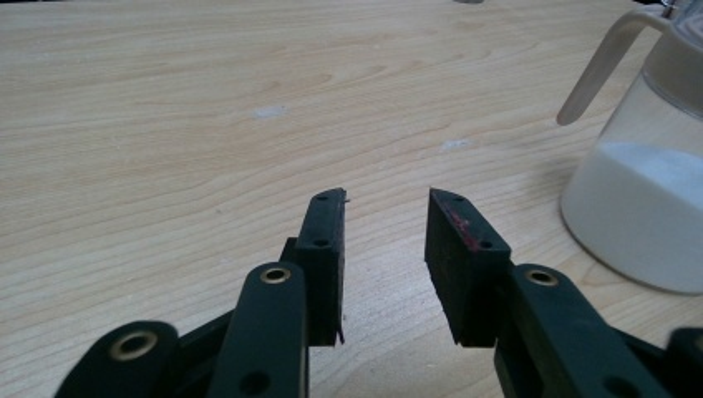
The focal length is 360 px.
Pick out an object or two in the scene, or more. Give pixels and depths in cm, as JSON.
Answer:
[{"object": "thin handle", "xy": [597, 67], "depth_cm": 18.5}]

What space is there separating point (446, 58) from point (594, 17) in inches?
10.59

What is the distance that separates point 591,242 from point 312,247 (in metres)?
0.156

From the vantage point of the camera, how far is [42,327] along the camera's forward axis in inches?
5.19

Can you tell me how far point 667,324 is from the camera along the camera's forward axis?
149mm

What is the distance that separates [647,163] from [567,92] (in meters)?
0.179

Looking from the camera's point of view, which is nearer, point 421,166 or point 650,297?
point 650,297

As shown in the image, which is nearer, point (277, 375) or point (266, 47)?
point (277, 375)

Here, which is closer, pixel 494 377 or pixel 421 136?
pixel 494 377

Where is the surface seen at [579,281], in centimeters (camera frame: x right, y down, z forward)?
(10.2, 3.7, 16.1)

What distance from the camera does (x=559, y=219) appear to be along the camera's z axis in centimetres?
18.8

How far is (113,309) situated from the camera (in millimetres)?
139

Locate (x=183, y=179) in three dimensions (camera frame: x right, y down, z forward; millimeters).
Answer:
(-90, -10, 192)

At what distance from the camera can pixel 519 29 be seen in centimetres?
39.8

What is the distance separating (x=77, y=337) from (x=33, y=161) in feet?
0.397

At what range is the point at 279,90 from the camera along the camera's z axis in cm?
26.5

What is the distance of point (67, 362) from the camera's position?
0.124 meters

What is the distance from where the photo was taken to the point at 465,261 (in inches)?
2.98
